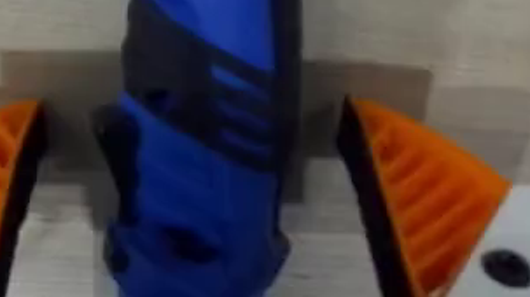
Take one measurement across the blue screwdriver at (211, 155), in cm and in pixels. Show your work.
Actual size ≈ 5.7 cm
Edges: (102, 151), (291, 158)
Apparent size = √((291 - 102)² + (158 - 151)²) = 189 px
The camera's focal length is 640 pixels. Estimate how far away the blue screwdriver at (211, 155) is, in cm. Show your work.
Distance = focal length · actual size / apparent size = 640 · 5.7 / 189 = 19.3 cm
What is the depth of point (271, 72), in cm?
18.1
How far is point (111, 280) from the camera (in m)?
0.24
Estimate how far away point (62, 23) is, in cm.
19.1
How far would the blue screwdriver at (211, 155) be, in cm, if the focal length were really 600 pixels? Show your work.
Distance = focal length · actual size / apparent size = 600 · 5.7 / 189 = 18.1 cm
